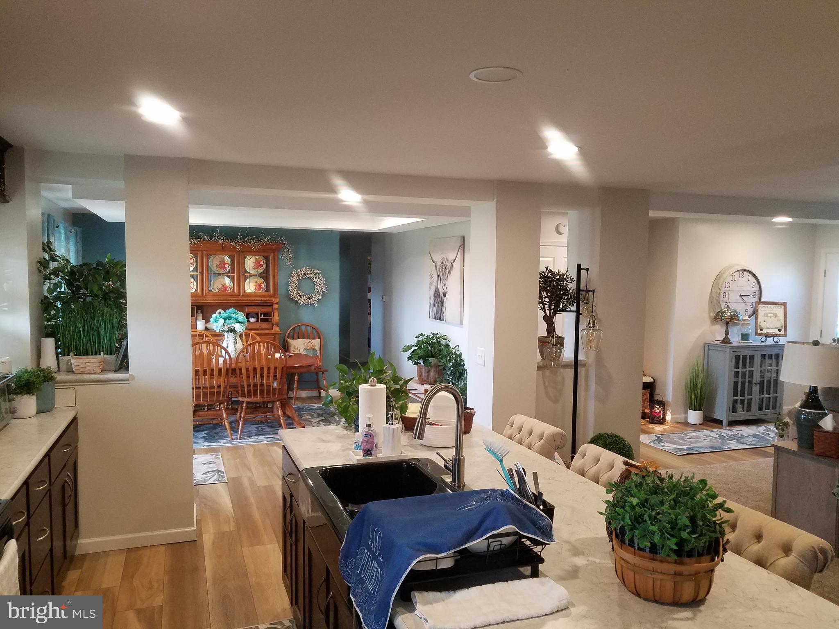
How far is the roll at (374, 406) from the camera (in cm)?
309.6
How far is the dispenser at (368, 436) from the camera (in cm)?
283.6
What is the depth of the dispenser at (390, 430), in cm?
291.4
